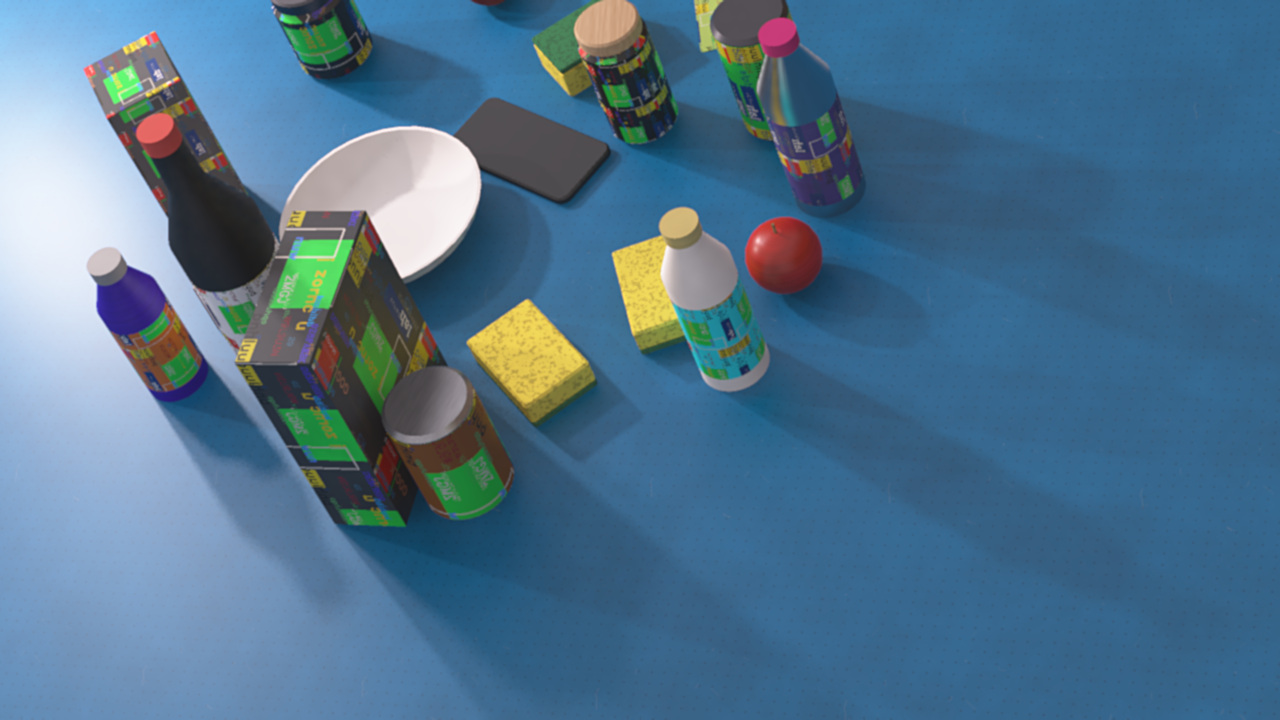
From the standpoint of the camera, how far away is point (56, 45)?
8.872ft

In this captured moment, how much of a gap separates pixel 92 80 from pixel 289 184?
0.221m

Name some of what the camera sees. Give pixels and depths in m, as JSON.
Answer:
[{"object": "box", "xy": [337, 362], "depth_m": 2.098}, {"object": "phone", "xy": [531, 150], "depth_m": 2.425}]

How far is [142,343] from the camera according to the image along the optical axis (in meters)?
2.309

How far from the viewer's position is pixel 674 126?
2407 mm

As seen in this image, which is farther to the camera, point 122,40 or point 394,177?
point 122,40

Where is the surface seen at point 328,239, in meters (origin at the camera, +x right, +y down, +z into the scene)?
(-0.236, -0.091, 2.131)

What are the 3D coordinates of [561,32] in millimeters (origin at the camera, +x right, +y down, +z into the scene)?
(-69, -287, 2466)

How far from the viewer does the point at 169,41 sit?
104.79 inches

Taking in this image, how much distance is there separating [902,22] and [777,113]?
0.253 metres

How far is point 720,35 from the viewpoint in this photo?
7.492 feet

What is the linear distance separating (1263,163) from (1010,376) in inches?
10.69

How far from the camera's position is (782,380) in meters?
2.202

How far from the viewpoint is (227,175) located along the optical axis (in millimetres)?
2404

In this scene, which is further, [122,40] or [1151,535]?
[122,40]

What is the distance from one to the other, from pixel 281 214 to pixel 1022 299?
0.681 meters

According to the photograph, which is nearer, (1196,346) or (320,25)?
(1196,346)

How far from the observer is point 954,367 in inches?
85.17
